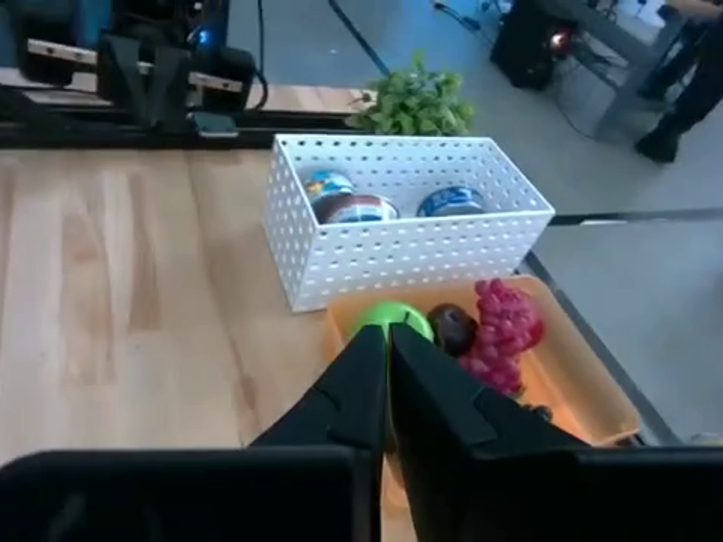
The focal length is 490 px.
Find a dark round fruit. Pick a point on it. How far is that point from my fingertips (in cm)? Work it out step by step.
Where the fingertips would meet: at (395, 353), depth: about 10.9 cm
Dark round fruit: at (452, 324), depth: about 47.7 cm
Forward = object depth - fingertip depth = 47.7 - 10.9 = 36.8 cm
Right of the fingertips: about 9.1 cm
Down from the fingertips: about 3.5 cm
Straight-line distance = sqrt(forward^2 + right^2 + down^2) = sqrt(36.8^2 + 9.1^2 + 3.5^2) = 38.1 cm
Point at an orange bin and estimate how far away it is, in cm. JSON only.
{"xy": [570, 384], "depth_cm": 51.5}
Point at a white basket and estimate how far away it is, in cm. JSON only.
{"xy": [336, 258], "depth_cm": 45.9}
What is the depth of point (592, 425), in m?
0.489
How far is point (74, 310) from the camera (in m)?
0.447
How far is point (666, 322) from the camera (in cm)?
208.2
